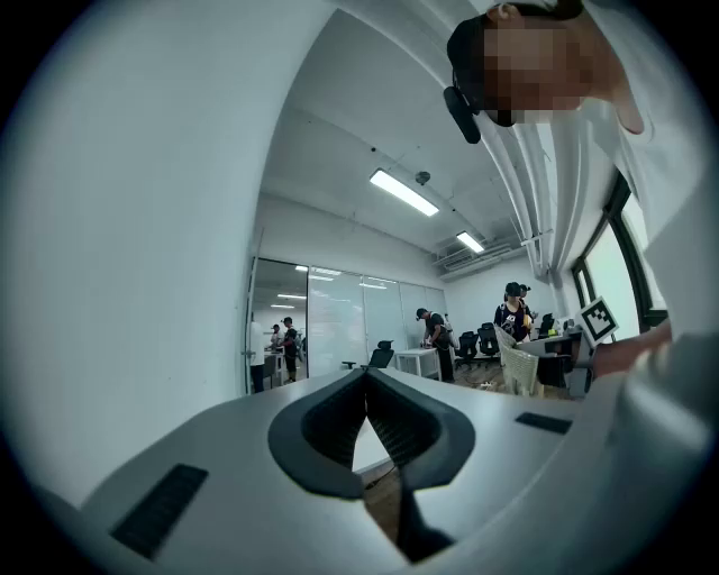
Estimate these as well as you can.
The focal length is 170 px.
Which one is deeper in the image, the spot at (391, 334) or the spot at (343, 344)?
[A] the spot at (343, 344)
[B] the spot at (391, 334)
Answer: B
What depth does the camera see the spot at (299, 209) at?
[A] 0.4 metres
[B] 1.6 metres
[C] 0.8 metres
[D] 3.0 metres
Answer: D
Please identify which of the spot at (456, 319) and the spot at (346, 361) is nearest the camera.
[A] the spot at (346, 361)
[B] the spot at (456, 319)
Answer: A
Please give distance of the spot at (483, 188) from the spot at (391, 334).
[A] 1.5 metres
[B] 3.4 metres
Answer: B
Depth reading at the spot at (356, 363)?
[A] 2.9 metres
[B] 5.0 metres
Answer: A
